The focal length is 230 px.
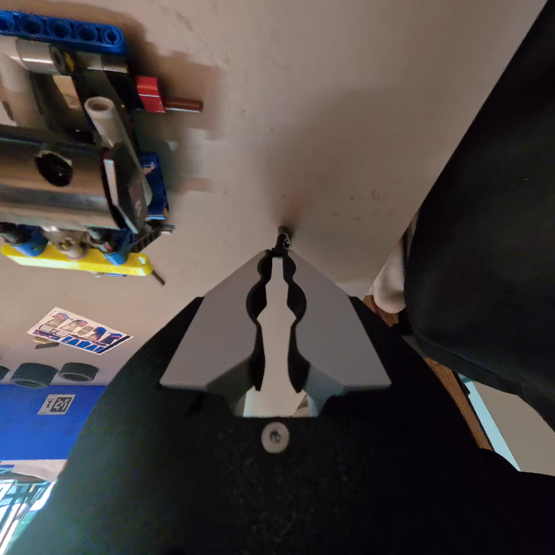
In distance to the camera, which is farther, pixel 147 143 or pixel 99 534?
pixel 147 143

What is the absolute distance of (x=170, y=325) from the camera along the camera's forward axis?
0.273 ft

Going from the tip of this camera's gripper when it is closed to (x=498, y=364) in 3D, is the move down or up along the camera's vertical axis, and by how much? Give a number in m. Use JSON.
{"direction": "down", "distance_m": 0.079}

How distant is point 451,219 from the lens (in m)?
0.163

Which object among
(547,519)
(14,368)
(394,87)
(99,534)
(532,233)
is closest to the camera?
(99,534)

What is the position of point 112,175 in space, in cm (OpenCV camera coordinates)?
(-4.7, -2.9, 6.7)

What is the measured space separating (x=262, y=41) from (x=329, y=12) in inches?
1.06

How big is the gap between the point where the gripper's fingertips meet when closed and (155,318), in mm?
171

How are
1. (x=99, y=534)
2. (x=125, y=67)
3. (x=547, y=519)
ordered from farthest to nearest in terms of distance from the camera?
1. (x=547, y=519)
2. (x=125, y=67)
3. (x=99, y=534)

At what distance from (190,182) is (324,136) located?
0.261ft

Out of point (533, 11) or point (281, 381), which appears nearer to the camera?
point (533, 11)

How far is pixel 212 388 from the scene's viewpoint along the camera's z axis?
0.209 feet

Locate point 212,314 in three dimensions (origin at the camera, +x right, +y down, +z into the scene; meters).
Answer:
(-0.025, 0.014, 0.088)

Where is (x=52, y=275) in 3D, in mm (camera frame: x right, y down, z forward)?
(-188, -2, 194)

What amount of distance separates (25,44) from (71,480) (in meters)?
0.115

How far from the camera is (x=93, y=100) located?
0.072 meters

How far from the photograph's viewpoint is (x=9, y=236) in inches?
3.33

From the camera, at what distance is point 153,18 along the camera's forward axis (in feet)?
0.291

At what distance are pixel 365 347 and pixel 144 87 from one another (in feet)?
0.426

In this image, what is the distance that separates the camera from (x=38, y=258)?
96 millimetres

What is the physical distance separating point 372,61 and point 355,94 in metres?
0.012

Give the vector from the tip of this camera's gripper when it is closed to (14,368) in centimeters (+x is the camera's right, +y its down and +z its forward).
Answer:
(-38.5, 14.8, 18.9)

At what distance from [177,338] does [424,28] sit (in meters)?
0.150

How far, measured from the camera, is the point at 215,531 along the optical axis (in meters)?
0.038

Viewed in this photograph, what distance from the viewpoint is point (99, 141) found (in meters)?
0.090

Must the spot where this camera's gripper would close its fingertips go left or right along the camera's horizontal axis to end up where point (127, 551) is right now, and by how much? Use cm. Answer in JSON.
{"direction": "left", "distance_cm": 2.4}

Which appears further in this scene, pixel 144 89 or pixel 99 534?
pixel 144 89
